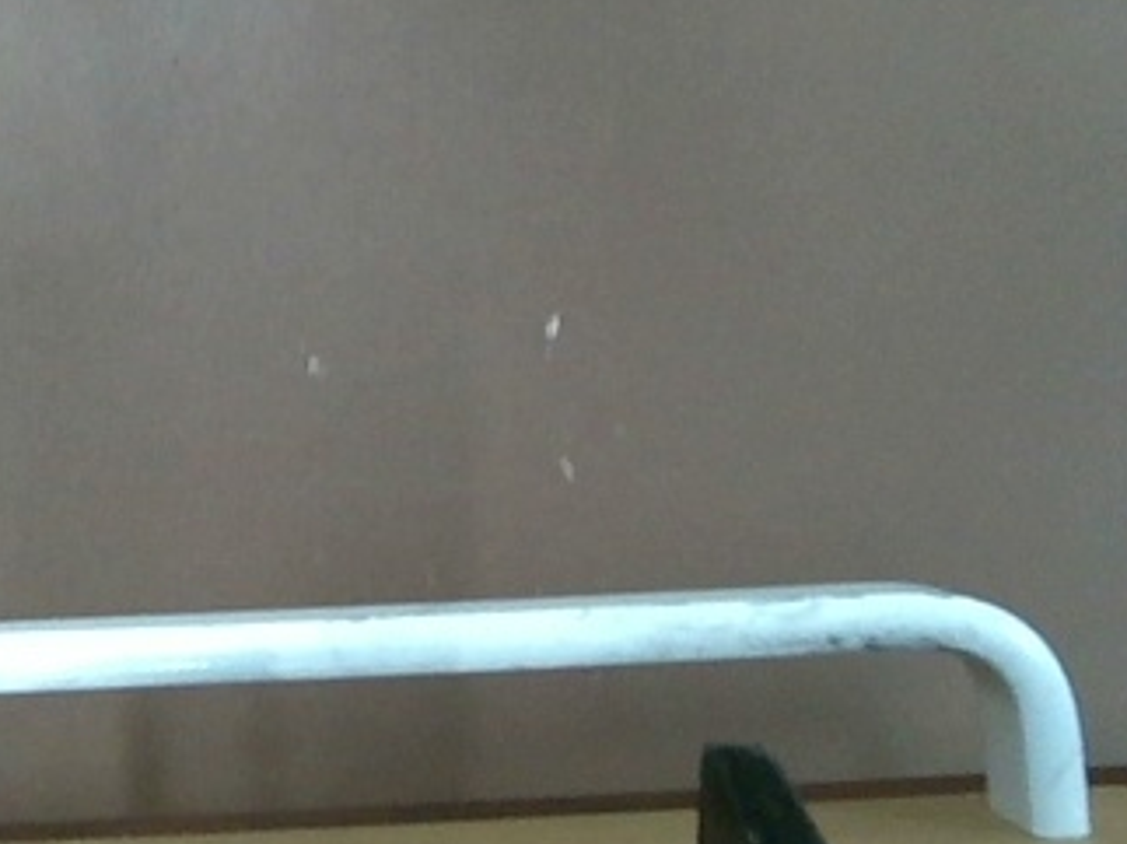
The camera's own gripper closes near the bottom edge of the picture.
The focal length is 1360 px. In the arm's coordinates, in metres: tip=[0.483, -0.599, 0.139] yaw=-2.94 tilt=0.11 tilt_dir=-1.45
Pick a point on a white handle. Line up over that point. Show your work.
White handle: pixel (260, 646)
Spot straight below the gripper: (336, 595)
Error right in the image: about -0.007 m
Error up in the image: about 0.016 m, ignoring height (the point only appears below the landing spot because of the viewpoint)
Image right, in the arm's axes = (cos(yaw), sin(yaw)) = (cos(-2.94), sin(-2.94)) = (-0.980, -0.200)
Image up, in the arm's axes = (-sin(yaw), cos(yaw)) = (0.200, -0.980)
Move = error right * image right + error up * image up = -0.007 * (-0.980, -0.200) + 0.016 * (0.200, -0.980) = (0.010, -0.014) m
New position = tip + move = (0.483, -0.599) + (0.010, -0.014) = (0.493, -0.613) m
Length of the move = sqrt(0.010^2 + (-0.014)^2) = 0.017 m
Lined up before the move (within 0.02 m)? 0.017 < 0.02, so yes
